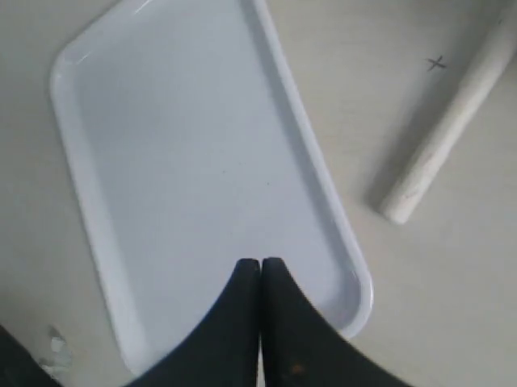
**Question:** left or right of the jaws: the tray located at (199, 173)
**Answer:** left

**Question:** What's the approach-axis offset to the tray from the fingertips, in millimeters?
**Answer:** 152 millimetres

